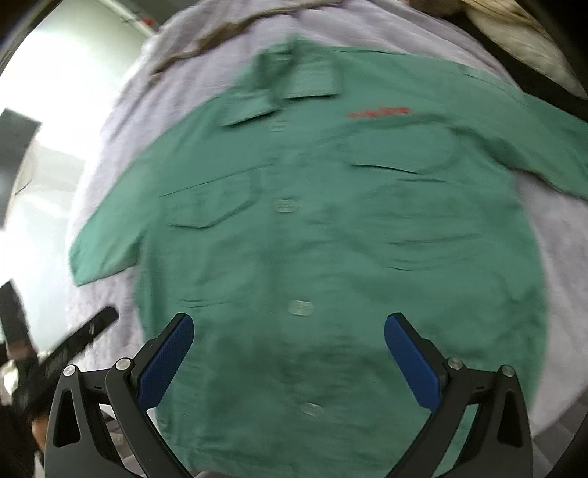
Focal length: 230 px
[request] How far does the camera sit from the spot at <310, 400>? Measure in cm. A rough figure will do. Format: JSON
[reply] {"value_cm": 18}
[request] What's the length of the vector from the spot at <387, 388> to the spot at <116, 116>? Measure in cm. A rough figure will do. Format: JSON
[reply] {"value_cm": 93}
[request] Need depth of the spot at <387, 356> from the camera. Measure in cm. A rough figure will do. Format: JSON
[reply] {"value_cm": 16}
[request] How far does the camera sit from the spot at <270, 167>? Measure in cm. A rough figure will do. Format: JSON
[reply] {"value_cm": 25}
